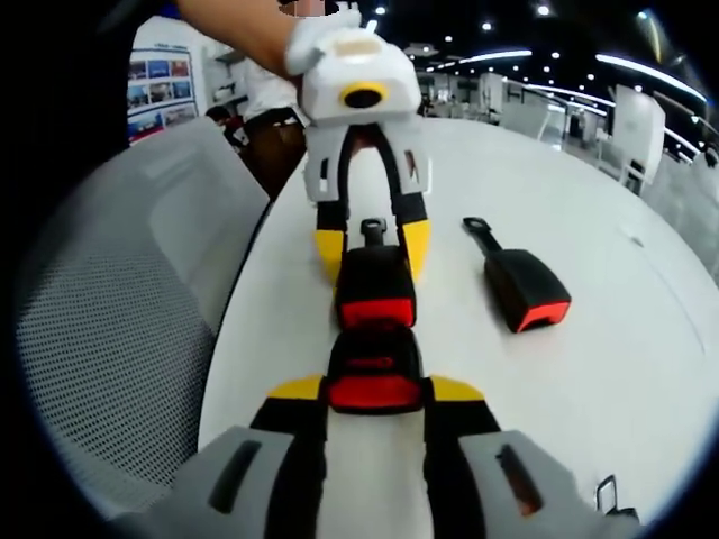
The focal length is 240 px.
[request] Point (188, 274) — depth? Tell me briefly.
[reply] About 0.177 metres from the camera.
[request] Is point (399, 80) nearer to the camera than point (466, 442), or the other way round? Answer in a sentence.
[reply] Point (466, 442) is nearer.
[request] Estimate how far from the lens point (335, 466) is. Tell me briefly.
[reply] Somewhere near 0.094 metres.
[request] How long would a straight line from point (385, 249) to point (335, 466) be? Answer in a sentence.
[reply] They're about 0.155 metres apart.
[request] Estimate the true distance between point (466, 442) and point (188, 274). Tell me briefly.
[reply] Around 0.240 metres.
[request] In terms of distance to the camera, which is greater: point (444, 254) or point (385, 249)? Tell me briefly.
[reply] Point (444, 254), I'd say.
